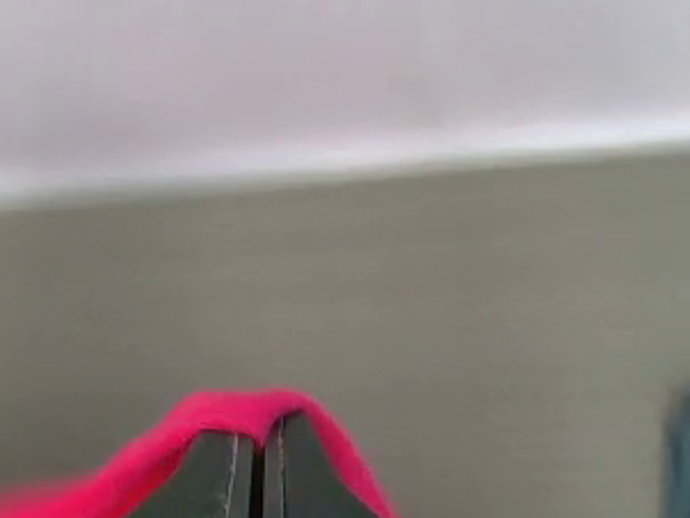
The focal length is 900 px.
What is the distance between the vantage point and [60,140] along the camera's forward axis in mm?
611

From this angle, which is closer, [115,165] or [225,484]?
[225,484]

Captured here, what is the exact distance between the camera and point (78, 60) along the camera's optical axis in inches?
21.26

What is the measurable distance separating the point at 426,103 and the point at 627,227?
0.16 m

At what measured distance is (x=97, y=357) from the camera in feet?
1.98

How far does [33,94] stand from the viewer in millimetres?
567

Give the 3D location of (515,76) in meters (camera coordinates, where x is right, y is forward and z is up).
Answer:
(0.104, 0.569, 0.112)

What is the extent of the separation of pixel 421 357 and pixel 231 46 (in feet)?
0.74

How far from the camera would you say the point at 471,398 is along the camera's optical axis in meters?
0.56

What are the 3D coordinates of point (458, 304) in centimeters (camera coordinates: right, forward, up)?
(7.3, 59.4, -3.1)

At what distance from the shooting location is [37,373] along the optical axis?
603mm

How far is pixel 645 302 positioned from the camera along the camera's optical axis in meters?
0.58

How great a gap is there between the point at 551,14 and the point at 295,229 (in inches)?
8.68

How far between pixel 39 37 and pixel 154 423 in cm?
25.1

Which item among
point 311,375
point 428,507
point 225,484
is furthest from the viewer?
point 311,375

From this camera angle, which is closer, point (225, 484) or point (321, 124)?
point (225, 484)

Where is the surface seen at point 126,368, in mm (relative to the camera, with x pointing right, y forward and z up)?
(-149, 598, -75)

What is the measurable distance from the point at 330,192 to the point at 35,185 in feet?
0.73

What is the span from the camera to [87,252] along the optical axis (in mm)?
642

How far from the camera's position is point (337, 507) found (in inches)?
3.74

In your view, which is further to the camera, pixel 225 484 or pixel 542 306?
pixel 542 306

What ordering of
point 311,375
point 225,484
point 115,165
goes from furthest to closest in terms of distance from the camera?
point 115,165
point 311,375
point 225,484

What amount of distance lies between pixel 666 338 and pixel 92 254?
0.39m
